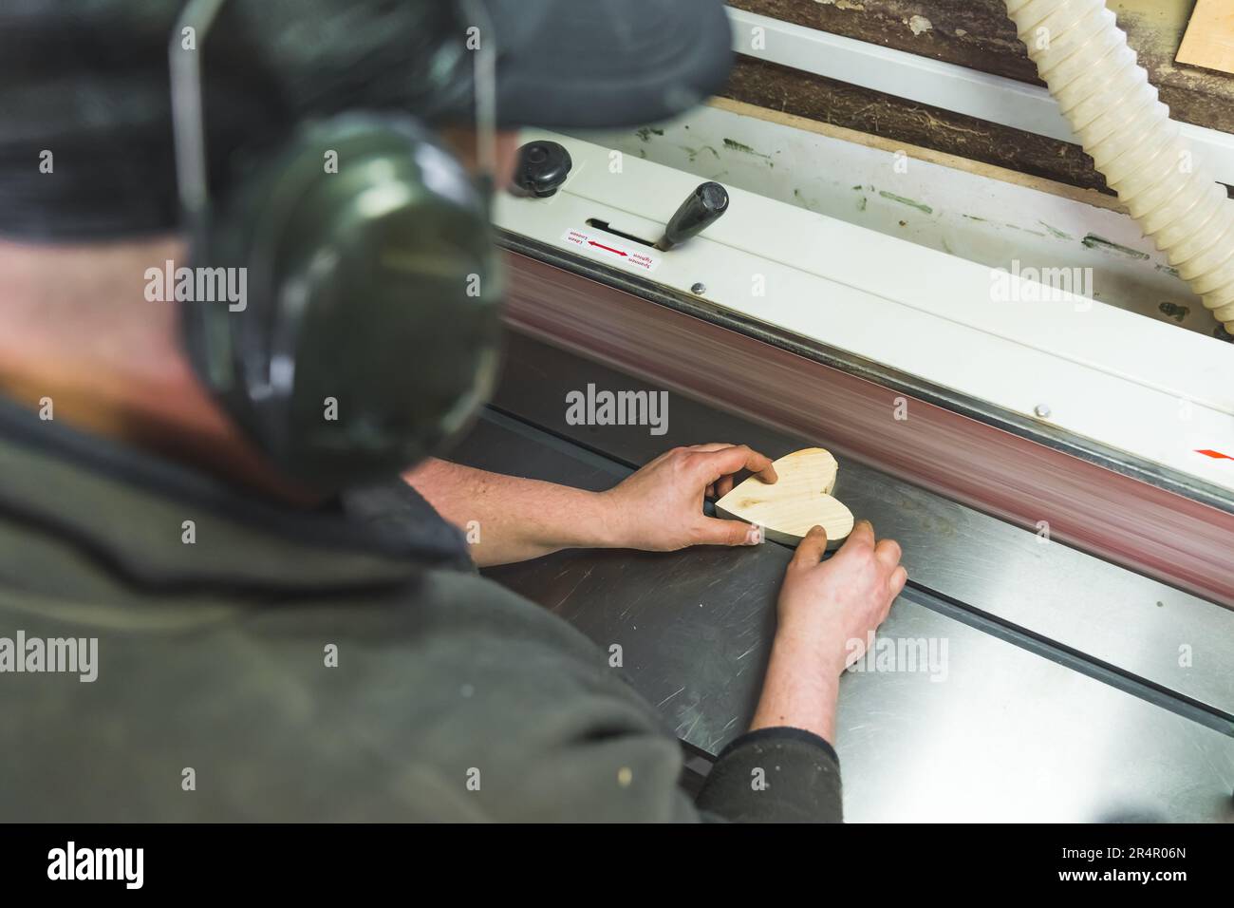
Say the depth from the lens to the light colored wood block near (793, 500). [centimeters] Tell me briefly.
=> About 80.5 cm from the camera.
